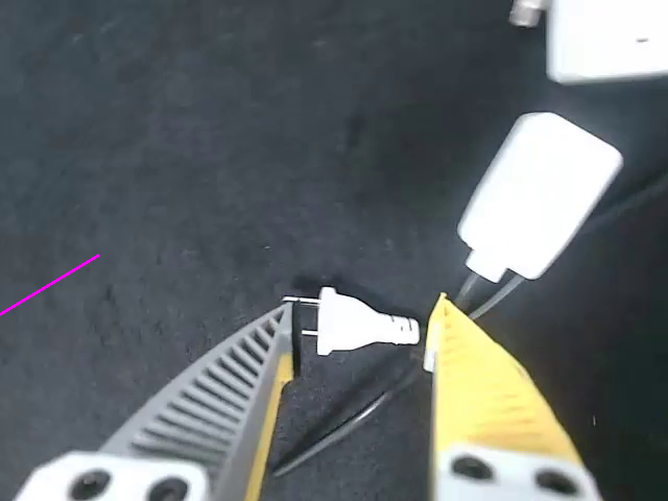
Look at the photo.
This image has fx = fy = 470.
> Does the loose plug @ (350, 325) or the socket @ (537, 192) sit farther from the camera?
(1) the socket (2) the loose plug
(2)
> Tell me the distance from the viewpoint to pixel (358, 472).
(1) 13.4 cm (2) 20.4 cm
(2)
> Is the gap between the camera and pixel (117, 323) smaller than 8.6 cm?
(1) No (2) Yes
(1)
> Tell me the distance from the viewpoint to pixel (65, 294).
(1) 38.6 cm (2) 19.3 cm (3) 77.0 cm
(2)
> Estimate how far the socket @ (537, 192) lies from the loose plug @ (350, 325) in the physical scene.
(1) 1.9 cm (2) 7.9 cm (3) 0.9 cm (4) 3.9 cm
(2)
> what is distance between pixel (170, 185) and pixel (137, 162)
1.5 cm.
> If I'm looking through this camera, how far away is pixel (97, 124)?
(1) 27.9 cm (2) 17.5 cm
(2)
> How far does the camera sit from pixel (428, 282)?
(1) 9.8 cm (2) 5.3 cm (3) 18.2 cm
(3)
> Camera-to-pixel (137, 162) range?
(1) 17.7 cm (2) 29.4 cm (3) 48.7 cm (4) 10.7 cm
(1)
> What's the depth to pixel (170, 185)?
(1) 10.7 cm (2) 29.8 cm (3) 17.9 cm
(3)
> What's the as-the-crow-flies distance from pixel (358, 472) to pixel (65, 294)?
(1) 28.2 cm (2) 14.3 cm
(2)
